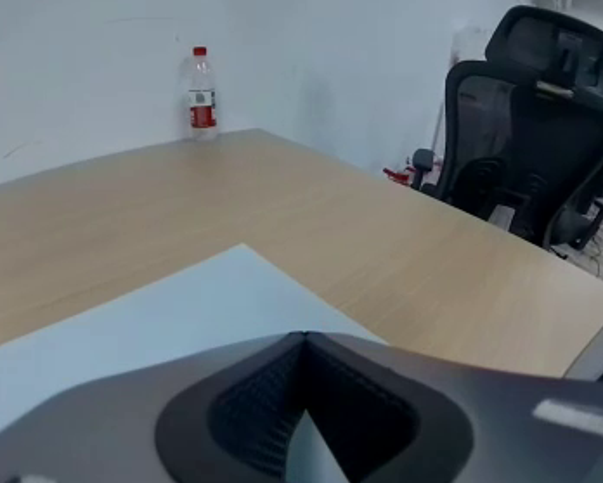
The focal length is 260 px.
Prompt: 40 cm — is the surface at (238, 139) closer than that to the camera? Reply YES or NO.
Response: NO.

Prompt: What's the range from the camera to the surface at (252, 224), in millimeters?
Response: It's about 311 mm away.

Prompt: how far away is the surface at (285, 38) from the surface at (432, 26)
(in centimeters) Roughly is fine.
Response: roughly 95 cm

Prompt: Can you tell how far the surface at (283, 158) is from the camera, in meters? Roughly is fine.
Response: Roughly 0.51 m from the viewpoint.

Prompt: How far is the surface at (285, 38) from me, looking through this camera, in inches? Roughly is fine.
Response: Roughly 24 in from the viewpoint.

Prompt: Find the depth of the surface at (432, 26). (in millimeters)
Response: That's 975 mm.

